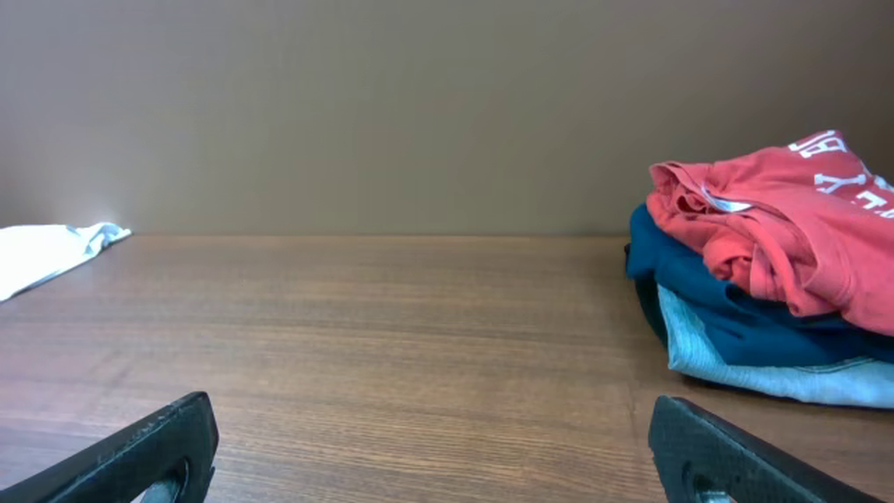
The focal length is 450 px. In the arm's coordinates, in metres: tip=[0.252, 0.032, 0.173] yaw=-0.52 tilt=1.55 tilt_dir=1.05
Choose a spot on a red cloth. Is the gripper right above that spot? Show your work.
Red cloth: at (784, 210)
Going straight down, the gripper lands: below the picture
Gap right in the picture ≈ 0.252 m
Gap up in the picture ≈ 0.250 m
Picture right, in the arm's axes = (cos(yaw), sin(yaw)) = (cos(-0.52), sin(-0.52)) = (0.868, -0.497)
Picture up, in the arm's axes = (-sin(yaw), cos(yaw)) = (0.497, 0.868)
Move = gap right × picture right + gap up × picture up = 0.252 × (0.868, -0.497) + 0.250 × (0.497, 0.868) = (0.343, 0.092) m
Goal = tip + move = (0.252, 0.032) + (0.343, 0.092) = (0.595, 0.124) m
Distance to move = √(0.343² + 0.092²) = 0.355 m
Lined up (within 0.02 m)? 0.355 ≥ 0.02, so no
